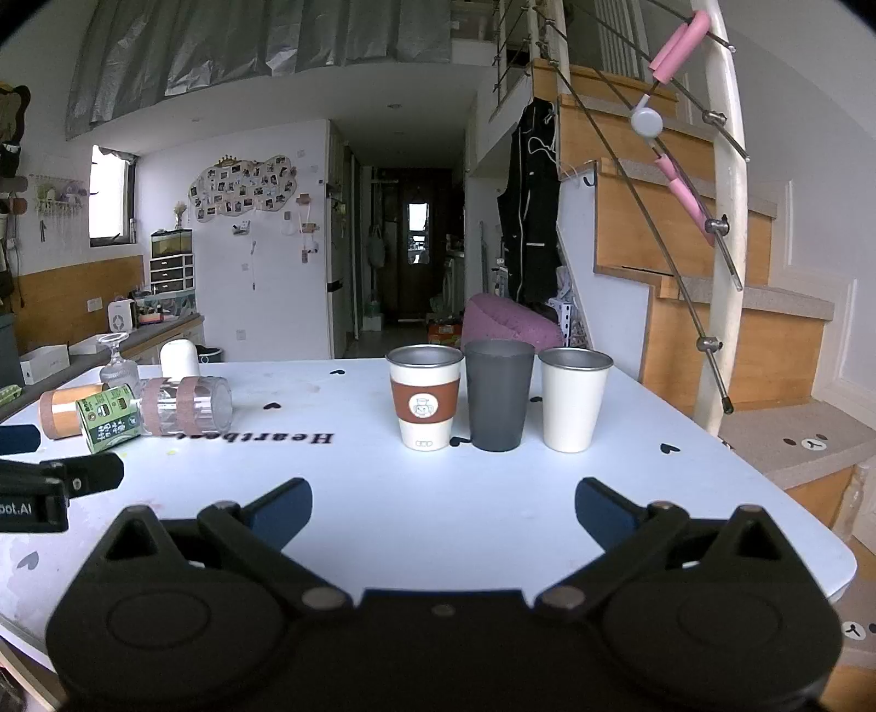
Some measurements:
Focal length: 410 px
**Question:** If the sleeved cup at (x=425, y=404) shifted slightly left in the frame, would the horizontal distance between the sleeved cup at (x=425, y=404) and the white tumbler at (x=572, y=397) shrink?
**Answer:** no

**Question:** Would sliding the white tumbler at (x=572, y=397) a little rightward in the image bring it nearer to the sleeved cup at (x=425, y=404)?
**Answer:** no

